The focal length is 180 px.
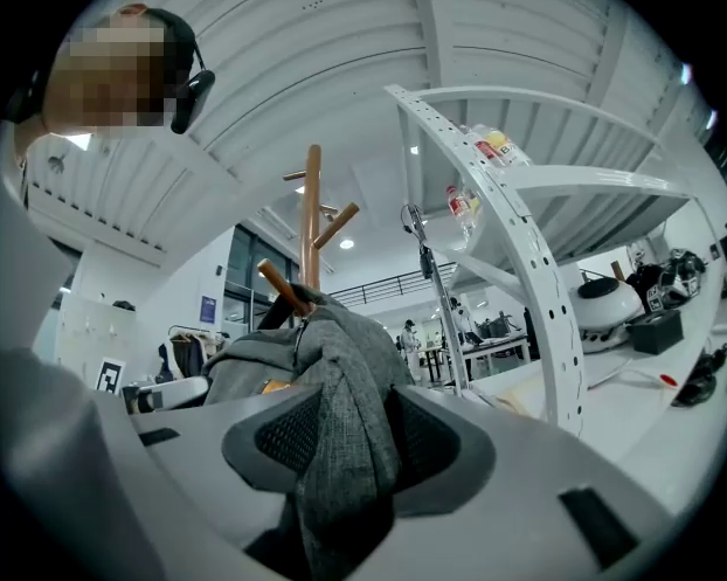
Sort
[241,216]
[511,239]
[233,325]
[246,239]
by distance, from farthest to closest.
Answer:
[246,239] → [233,325] → [241,216] → [511,239]

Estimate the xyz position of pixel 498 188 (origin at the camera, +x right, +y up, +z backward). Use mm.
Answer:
(203, 153, -207)

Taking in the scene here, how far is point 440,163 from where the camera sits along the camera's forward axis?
60.4cm

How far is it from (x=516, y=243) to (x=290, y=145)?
1757 mm

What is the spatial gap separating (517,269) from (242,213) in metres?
2.08

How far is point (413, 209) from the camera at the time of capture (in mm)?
921

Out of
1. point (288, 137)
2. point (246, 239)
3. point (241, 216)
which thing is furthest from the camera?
point (246, 239)

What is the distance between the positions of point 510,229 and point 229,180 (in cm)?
205.6

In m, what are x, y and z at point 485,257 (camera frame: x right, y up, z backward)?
(0.372, 0.100, -0.474)

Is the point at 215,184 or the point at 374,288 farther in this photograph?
the point at 374,288

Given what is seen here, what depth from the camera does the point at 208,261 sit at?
271.6 cm

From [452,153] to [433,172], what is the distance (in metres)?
0.49

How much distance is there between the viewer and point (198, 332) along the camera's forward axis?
6.795ft

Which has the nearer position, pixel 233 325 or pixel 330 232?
pixel 330 232

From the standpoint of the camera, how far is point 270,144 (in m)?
1.15

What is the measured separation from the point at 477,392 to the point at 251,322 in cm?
458.3

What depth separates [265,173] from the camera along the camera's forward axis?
4.363 ft

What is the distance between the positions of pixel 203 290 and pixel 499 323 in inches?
312.71

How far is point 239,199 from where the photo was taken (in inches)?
54.31

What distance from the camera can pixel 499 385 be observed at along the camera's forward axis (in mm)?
508

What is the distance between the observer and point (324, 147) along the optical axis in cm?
123.7

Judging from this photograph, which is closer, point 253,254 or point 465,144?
point 465,144

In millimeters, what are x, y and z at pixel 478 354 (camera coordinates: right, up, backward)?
(1212, -670, -1607)
